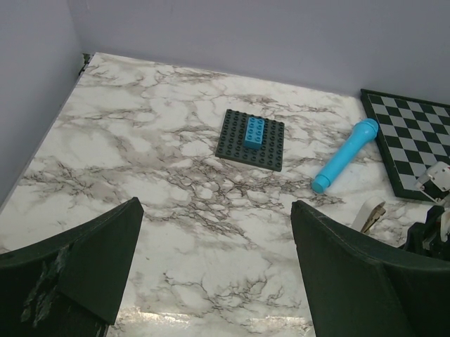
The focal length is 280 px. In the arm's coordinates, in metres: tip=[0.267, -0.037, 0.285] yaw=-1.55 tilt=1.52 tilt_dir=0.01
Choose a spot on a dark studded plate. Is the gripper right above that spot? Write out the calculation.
Dark studded plate: at (268, 157)
Where the gripper would land: (188, 307)
Gap right in the picture ≈ 0.130 m
Gap up in the picture ≈ 0.264 m
Picture right, in the arm's axes = (cos(yaw), sin(yaw)) = (cos(-1.55), sin(-1.55)) = (0.021, -1.000)
Picture up, in the arm's axes = (-sin(yaw), cos(yaw)) = (1.000, 0.021)
Move = gap right · picture right + gap up · picture up = 0.130 · (0.021, -1.000) + 0.264 · (1.000, 0.021) = (0.267, -0.124) m
Target = tip + move = (0.267, -0.037) + (0.267, -0.124) = (0.534, -0.161) m
Length of the move = √(0.267² + (-0.124)²) = 0.294 m
Lined up (within 0.02 m)? 0.294 ≥ 0.02, so no
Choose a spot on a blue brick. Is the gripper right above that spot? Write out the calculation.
Blue brick: at (255, 126)
Where the gripper would land: (188, 307)
Gap right in the picture ≈ 0.103 m
Gap up in the picture ≈ 0.322 m
Picture right, in the arm's axes = (cos(yaw), sin(yaw)) = (cos(-1.55), sin(-1.55)) = (0.021, -1.000)
Picture up, in the arm's axes = (-sin(yaw), cos(yaw)) = (1.000, 0.021)
Move = gap right · picture right + gap up · picture up = 0.103 · (0.021, -1.000) + 0.322 · (1.000, 0.021) = (0.324, -0.096) m
Target = tip + move = (0.267, -0.037) + (0.324, -0.096) = (0.591, -0.133) m
Length of the move = √(0.324² + (-0.096)²) = 0.338 m
Lined up (within 0.02 m)? 0.338 ≥ 0.02, so no
